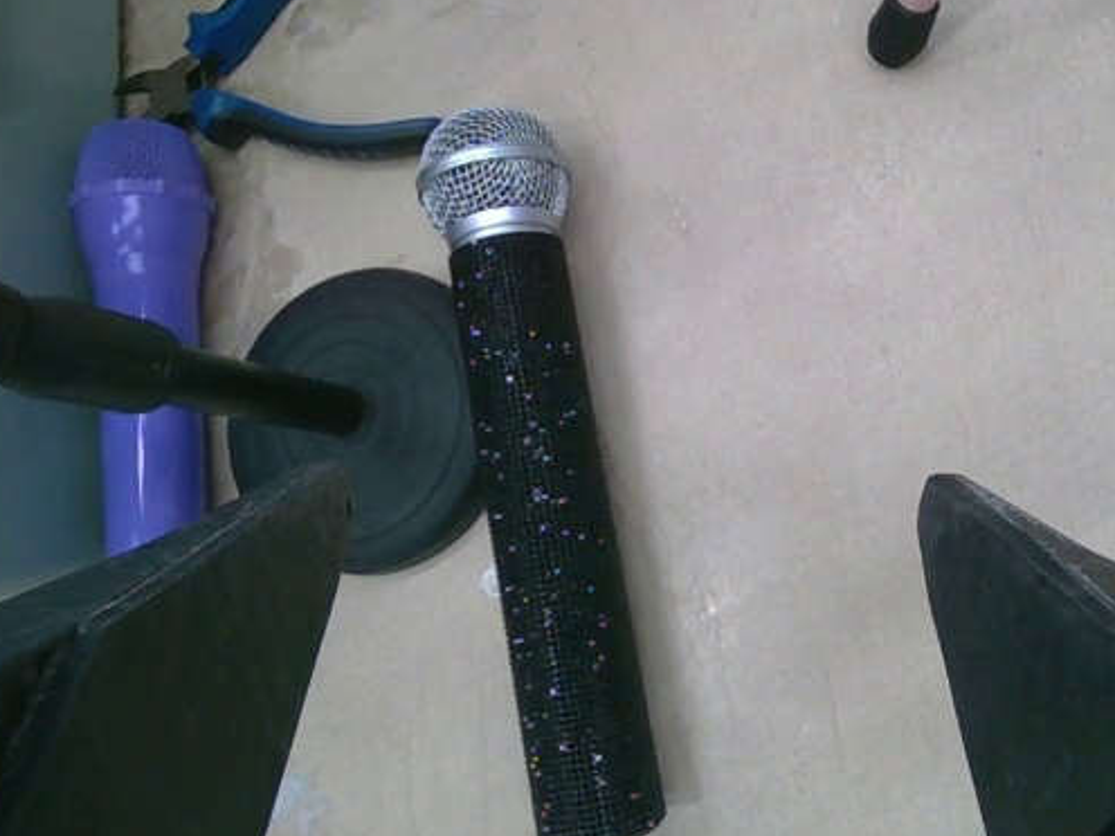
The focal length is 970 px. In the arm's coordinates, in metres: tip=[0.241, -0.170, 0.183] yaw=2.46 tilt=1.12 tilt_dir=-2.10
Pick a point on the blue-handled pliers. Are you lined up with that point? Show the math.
Blue-handled pliers: pixel (201, 108)
Going straight down, the gripper lands at: (804, 539)
Offset right in the image ≈ -0.230 m
Offset up in the image ≈ 0.164 m
Image right, in the arm's axes = (cos(yaw), sin(yaw)) = (cos(2.46), sin(2.46)) = (-0.777, 0.630)
Image up, in the arm's axes = (-sin(yaw), cos(yaw)) = (-0.630, -0.777)
Move = offset right · image right + offset up · image up = -0.230 · (-0.777, 0.630) + 0.164 · (-0.630, -0.777) = (0.075, -0.272) m
Target = tip + move = (0.241, -0.170) + (0.075, -0.272) = (0.316, -0.442) m
Distance to move = √(0.075² + (-0.272)²) = 0.282 m
Lined up (within 0.02 m)? 0.282 ≥ 0.02, so no
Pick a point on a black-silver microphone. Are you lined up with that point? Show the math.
Black-silver microphone: pixel (491, 178)
Going straight down, the gripper lands at: (804, 539)
Offset right in the image ≈ -0.090 m
Offset up in the image ≈ 0.111 m
Image right, in the arm's axes = (cos(yaw), sin(yaw)) = (cos(2.46), sin(2.46)) = (-0.777, 0.630)
Image up, in the arm's axes = (-sin(yaw), cos(yaw)) = (-0.630, -0.777)
Move = offset right · image right + offset up · image up = -0.090 · (-0.777, 0.630) + 0.111 · (-0.630, -0.777) = (0.000, -0.143) m
Target = tip + move = (0.241, -0.170) + (0.000, -0.143) = (0.241, -0.313) m
Distance to move = √(0.000² + (-0.143)²) = 0.143 m
Lined up (within 0.02 m)? 0.143 ≥ 0.02, so no
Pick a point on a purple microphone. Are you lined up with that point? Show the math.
Purple microphone: pixel (140, 189)
Going straight down, the gripper lands at: (804, 539)
Offset right in the image ≈ -0.230 m
Offset up in the image ≈ 0.122 m
Image right, in the arm's axes = (cos(yaw), sin(yaw)) = (cos(2.46), sin(2.46)) = (-0.777, 0.630)
Image up, in the arm's axes = (-sin(yaw), cos(yaw)) = (-0.630, -0.777)
Move = offset right · image right + offset up · image up = -0.230 · (-0.777, 0.630) + 0.122 · (-0.630, -0.777) = (0.102, -0.240) m
Target = tip + move = (0.241, -0.170) + (0.102, -0.240) = (0.343, -0.410) m
Distance to move = √(0.102² + (-0.240)²) = 0.261 m
Lined up (within 0.02 m)? 0.261 ≥ 0.02, so no
